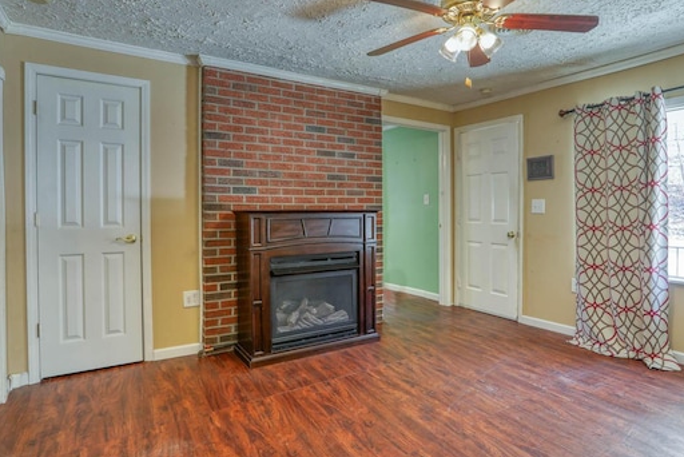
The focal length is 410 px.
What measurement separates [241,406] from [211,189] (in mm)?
1565

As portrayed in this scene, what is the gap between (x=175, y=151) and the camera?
3082 millimetres

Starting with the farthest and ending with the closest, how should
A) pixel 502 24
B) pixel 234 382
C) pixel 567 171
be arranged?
pixel 567 171
pixel 234 382
pixel 502 24

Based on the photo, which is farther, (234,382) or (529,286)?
(529,286)

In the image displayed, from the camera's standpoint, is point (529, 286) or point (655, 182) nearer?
point (655, 182)

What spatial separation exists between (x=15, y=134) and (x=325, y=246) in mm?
2065

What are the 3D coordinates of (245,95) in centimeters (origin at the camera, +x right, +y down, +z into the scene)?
(-75, -105, 326)

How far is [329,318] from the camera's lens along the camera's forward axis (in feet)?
10.9

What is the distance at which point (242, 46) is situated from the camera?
2862 millimetres

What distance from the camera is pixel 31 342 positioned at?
8.96 feet

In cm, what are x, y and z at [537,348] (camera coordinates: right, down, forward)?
(153, 93, 314)

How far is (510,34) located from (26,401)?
3.65 metres

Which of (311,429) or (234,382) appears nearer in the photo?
(311,429)

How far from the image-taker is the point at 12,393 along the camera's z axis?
2.60 metres

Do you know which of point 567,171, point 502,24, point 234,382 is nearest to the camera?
point 502,24

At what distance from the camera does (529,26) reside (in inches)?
72.7

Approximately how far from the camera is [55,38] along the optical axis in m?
2.70

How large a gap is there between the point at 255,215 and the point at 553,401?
2184 millimetres

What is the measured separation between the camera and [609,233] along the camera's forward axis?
9.87ft

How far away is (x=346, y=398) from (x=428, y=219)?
2855 millimetres

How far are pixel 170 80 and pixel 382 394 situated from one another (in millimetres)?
2612

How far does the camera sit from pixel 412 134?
4973 millimetres

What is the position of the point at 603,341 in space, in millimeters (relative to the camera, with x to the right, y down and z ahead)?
(2000, 863, 3041)
